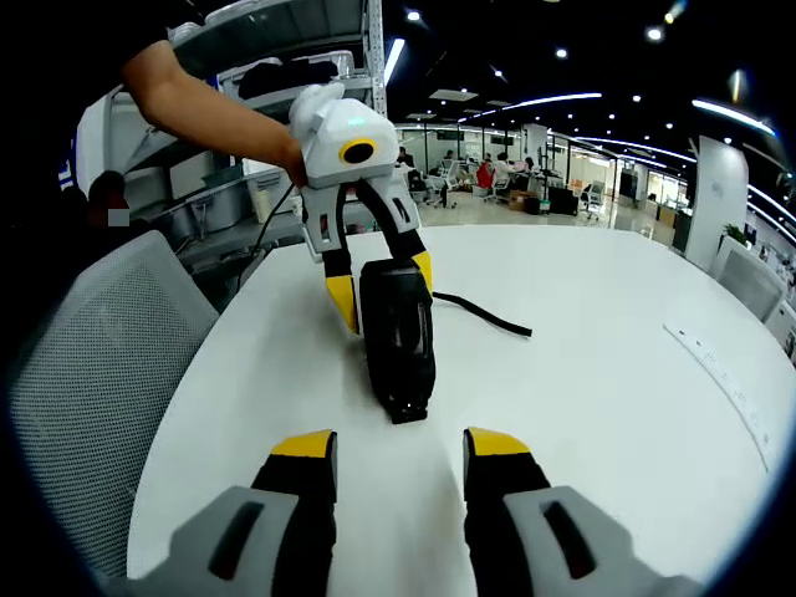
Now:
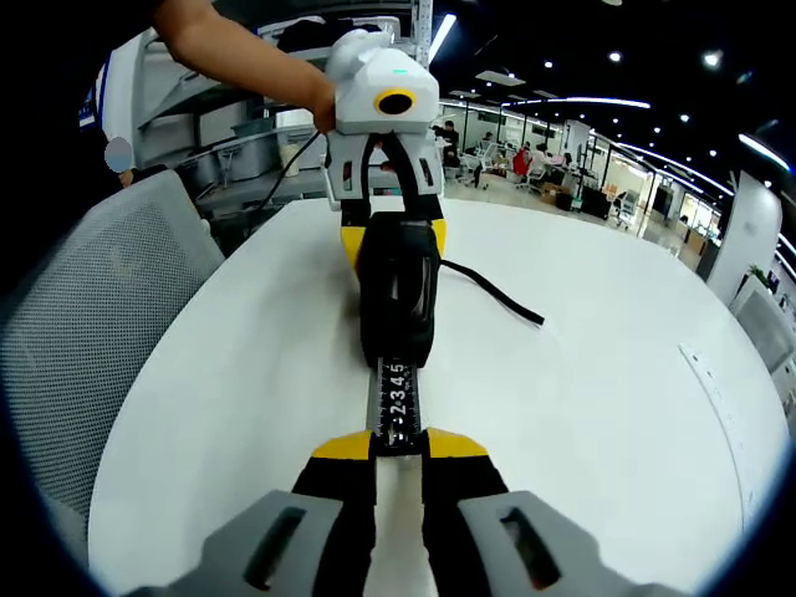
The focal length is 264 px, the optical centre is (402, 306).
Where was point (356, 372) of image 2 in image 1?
[370, 410]
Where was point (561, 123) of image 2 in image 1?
[518, 129]
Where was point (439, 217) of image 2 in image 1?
[421, 250]
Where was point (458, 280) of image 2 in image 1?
[445, 307]
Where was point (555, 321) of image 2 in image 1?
[542, 329]
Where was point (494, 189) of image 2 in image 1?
[462, 206]
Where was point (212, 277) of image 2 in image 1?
[210, 334]
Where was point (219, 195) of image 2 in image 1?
[197, 248]
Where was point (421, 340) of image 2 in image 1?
[425, 374]
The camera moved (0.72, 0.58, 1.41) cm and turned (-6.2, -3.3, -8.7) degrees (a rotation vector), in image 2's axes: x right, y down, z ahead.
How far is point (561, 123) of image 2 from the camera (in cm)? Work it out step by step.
In image 1: (518, 129)
Lens distortion: too large to triangulate
Depth by eye: about 398.7 cm
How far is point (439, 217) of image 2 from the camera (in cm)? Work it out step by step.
In image 1: (421, 250)
Lens distortion: small
With the camera's turn undone = (421, 250) rotated by (6.2, 3.3, 8.7) degrees = (448, 224)
Disparity in x = 448 - 439 = 9 px, too small to triangulate
Depth by eye: about 20.0 cm
